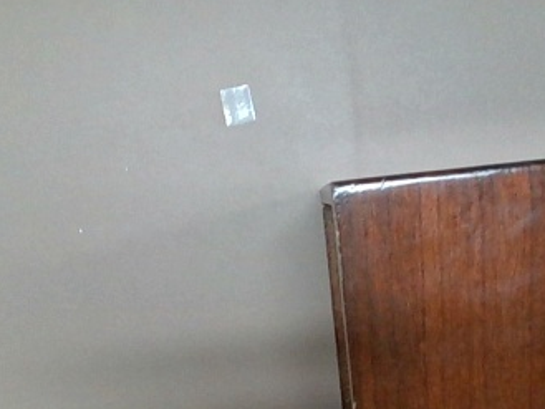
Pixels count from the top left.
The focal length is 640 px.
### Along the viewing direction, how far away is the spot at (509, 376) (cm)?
About 31.3 cm

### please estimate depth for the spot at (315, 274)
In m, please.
About 0.525 m

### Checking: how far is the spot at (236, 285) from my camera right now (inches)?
About 20.7 in

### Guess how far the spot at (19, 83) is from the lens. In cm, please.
About 53.3 cm

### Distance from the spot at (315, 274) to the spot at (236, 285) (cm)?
About 6.6 cm

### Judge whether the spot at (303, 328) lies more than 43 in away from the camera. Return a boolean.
False

